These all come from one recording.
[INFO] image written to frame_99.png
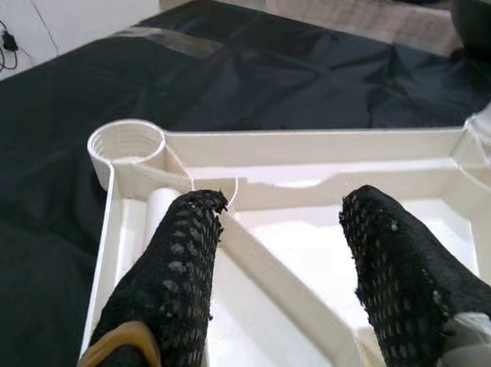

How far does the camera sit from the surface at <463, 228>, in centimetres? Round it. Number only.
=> 24
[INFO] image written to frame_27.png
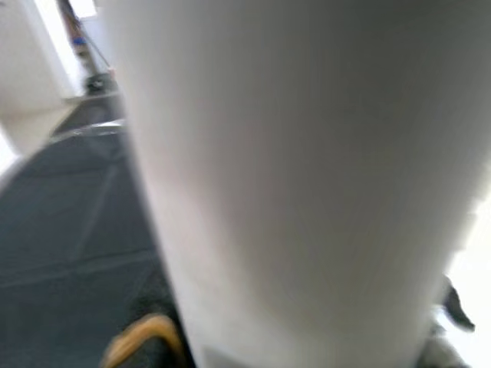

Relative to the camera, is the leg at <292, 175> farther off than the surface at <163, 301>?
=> Nope.
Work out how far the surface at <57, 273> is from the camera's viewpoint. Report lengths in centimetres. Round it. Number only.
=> 27
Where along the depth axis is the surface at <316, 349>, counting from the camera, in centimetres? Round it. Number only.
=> 6
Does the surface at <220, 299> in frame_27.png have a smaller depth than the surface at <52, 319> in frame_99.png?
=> Yep.
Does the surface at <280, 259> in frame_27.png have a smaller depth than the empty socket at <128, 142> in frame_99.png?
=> Yep.
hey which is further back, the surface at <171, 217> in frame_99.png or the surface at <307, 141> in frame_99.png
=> surface at <307, 141> in frame_99.png
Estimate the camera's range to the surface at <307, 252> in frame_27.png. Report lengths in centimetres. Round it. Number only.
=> 5
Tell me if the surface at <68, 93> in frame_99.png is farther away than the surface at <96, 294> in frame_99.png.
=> Yep.
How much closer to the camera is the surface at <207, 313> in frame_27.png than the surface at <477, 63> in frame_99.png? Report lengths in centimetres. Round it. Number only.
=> 46
